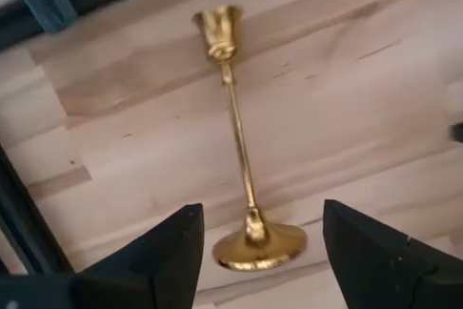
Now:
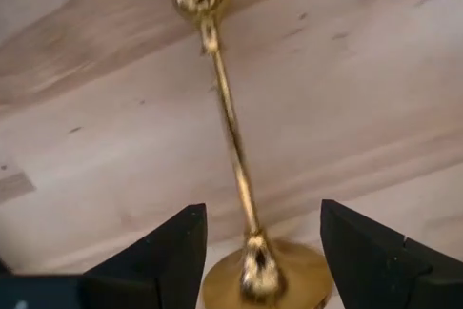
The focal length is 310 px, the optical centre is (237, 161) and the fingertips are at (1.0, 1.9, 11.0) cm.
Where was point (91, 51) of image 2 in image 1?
[147, 82]
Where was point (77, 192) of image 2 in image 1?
[122, 182]
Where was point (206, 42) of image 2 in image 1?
[225, 78]
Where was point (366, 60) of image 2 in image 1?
[328, 93]
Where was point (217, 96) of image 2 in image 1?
[230, 114]
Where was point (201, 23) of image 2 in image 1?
[222, 67]
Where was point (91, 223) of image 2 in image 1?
[128, 208]
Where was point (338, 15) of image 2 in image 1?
[309, 64]
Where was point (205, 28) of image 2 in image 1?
[224, 69]
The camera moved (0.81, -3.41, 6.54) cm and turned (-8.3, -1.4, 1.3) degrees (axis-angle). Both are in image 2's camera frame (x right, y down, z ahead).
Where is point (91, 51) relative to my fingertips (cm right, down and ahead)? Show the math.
Match in image 1: (147, 82)
Lens distortion: small
Corrected for the turn = (147, 82) rotated by (8.3, 1.4, -1.3) degrees = (149, 35)
Shift in x = 149 − 91 = 58 px
Pixels from centre = 149 − 237 = -88 px
Depth = (focal length × move right − pixels from centre × move ahead) ÷ shift = (310 × 0.81 − (-88) × 6.54) ÷ 58 = (251.1 − (-575.52)) ÷ 58 = 826.62 ÷ 58 = 14.3 cm
Right of the camera = (x − centre x) × depth ÷ focal length = (91 − 237) × 14.3 ÷ 310 = -6.7 cm
Down from the camera = (y − centre y) × depth ÷ focal length = (51 − 161) × 14.3 ÷ 310 = -5.1 cm
From the fingertips = (right, down, depth) − fingertips = (-6.7, -5.1, 14.3) − (1.0, 1.9, 11.0) = (-7.7, -7.0, 3.3) cm
Is that point where the fingertips would close? no
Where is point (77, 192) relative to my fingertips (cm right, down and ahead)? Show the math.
Match in image 1: (122, 182)
Lens distortion: small
Corrected for the turn = (122, 182) rotated by (8.3, 1.4, -1.3) degrees = (131, 140)
Shift in x = 131 − 77 = 54 px
Pixels from centre = 131 − 237 = -106 px
Depth = (focal length × move right − pixels from centre × move ahead) ÷ shift = (310 × 0.81 − (-106) × 6.54) ÷ 54 = (251.1 − (-693.24)) ÷ 54 = 944.34 ÷ 54 = 17.5 cm
Right of the camera = (x − centre x) × depth ÷ focal length = (77 − 237) × 17.5 ÷ 310 = -9.0 cm
Down from the camera = (y − centre y) × depth ÷ focal length = (192 − 161) × 17.5 ÷ 310 = 1.8 cm
From the fingertips = (right, down, depth) − fingertips = (-9.0, 1.8, 17.5) − (1.0, 1.9, 11.0) = (-10.0, -0.1, 6.5) cm
Is that point where the fingertips would close? no
